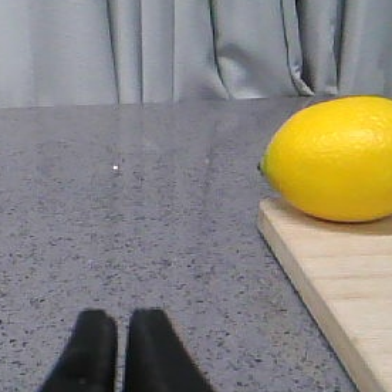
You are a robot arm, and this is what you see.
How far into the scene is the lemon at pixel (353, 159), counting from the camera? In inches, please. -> About 13.9 in.
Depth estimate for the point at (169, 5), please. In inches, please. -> About 26.8 in.
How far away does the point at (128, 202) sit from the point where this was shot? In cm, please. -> The camera is 46.0 cm from the point at (128, 202).
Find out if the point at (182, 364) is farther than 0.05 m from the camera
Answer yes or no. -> yes
